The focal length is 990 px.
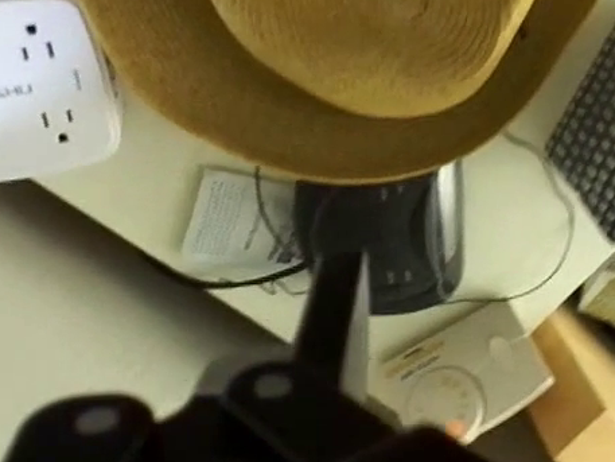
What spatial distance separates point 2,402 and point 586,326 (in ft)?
1.440

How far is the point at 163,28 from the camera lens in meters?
0.513

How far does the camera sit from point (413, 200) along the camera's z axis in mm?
596

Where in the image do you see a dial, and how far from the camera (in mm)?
[446, 403], 653 mm

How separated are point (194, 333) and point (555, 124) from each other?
27.5 centimetres

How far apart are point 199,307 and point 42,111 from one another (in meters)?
0.198

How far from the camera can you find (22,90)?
554 millimetres

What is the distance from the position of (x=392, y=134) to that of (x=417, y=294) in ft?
0.499

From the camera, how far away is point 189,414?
12.4cm

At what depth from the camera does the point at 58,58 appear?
0.548m

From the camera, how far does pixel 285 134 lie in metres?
0.501

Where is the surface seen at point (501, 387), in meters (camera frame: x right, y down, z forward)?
(0.128, 0.102, 0.645)

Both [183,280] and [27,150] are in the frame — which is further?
[183,280]

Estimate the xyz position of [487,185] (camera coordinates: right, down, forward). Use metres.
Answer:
(0.120, -0.030, 0.644)

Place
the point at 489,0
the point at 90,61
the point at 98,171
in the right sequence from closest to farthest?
the point at 489,0 < the point at 90,61 < the point at 98,171

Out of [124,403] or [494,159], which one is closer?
[124,403]

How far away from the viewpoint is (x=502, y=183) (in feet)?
2.114

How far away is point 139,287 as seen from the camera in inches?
26.57
